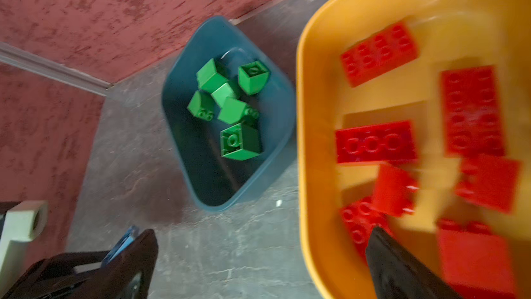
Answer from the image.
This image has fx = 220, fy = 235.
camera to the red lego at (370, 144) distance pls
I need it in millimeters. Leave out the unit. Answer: 192
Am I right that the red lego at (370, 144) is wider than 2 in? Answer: No
